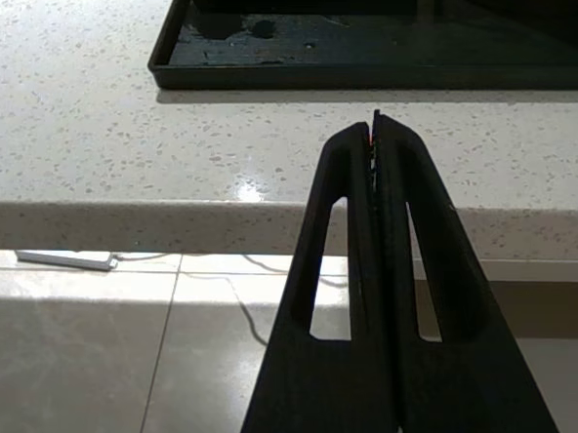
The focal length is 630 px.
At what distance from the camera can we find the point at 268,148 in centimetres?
32.5

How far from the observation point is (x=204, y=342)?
120.7cm

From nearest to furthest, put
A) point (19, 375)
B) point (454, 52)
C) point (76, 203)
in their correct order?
point (76, 203) < point (454, 52) < point (19, 375)

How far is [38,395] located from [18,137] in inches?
37.28

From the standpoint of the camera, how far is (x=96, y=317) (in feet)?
4.112

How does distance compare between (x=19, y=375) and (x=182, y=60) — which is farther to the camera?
(x=19, y=375)

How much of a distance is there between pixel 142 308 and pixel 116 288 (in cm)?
7.7

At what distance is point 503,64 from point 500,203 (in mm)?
93

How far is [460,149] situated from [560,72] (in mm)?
79

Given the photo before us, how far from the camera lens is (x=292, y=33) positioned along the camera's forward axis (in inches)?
15.72

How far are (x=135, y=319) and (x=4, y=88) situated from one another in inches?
36.32

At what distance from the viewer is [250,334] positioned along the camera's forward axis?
3.971 feet

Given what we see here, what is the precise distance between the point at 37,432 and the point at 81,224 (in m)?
0.948

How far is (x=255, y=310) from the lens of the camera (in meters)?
1.238

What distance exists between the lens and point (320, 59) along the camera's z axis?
1.243 feet

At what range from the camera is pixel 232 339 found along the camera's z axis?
47.50 inches

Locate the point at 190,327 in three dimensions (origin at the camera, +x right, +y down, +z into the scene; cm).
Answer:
(-18.6, 20.9, 122.6)

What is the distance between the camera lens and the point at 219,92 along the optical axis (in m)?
0.360

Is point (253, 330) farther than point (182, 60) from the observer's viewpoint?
Yes

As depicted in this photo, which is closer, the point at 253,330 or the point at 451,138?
the point at 451,138

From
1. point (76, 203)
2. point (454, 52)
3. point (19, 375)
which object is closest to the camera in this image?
point (76, 203)

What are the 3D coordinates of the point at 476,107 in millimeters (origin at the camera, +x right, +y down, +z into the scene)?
(104, -60, 339)

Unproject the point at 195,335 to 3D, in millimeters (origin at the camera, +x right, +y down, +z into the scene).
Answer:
(-175, 224, 1215)
